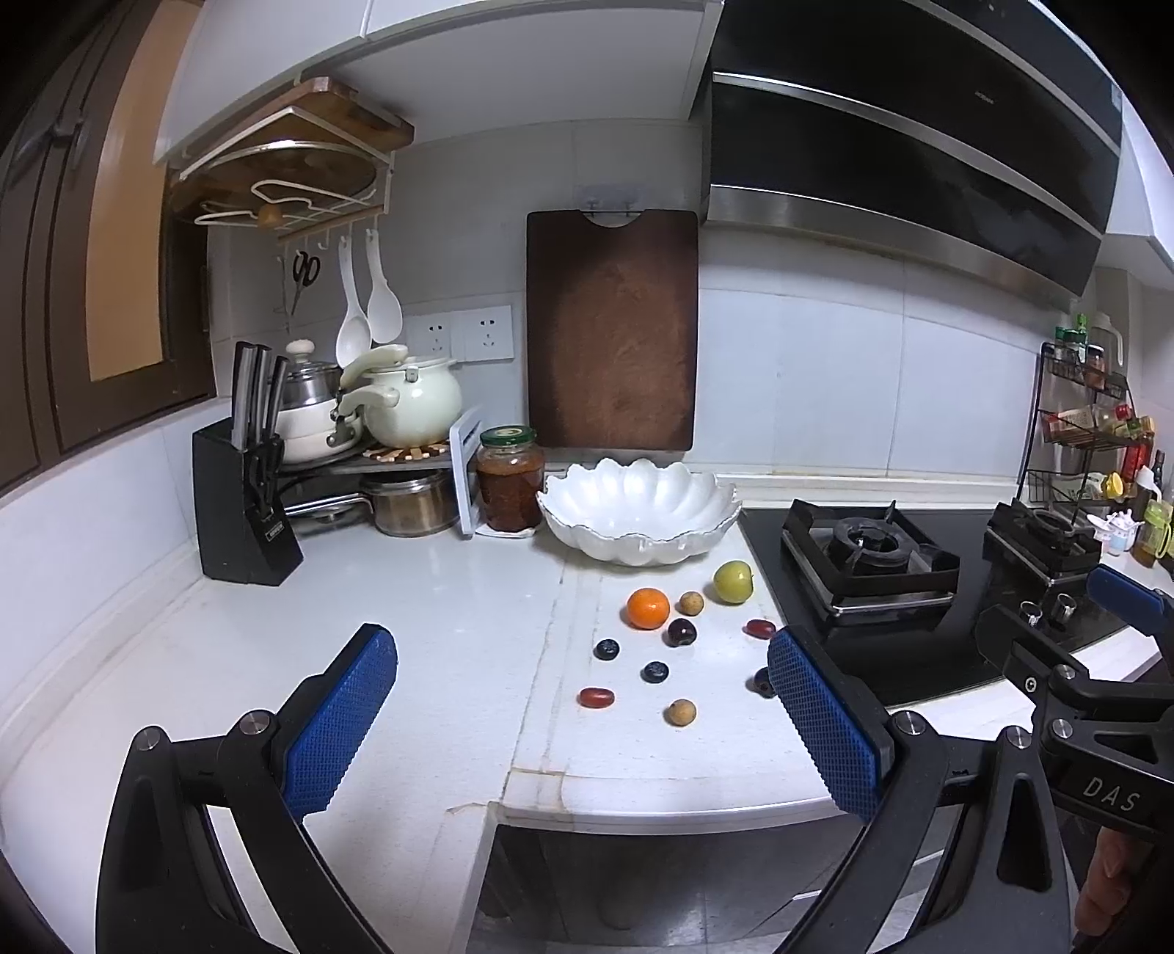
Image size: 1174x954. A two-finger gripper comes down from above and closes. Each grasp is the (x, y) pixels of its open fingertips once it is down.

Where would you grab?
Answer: [[656, 714], [706, 721]]

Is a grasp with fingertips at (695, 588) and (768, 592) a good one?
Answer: Yes

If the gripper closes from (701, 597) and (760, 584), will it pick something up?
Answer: Yes

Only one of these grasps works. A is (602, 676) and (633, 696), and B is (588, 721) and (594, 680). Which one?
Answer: B

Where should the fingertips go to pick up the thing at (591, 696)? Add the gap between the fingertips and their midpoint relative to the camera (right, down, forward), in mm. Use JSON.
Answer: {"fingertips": [[590, 722], [595, 680]], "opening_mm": 51, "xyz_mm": [10, 175, 364]}

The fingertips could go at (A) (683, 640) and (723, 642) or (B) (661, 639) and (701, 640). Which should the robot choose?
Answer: B

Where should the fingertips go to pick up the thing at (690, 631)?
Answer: [[650, 636], [712, 641]]

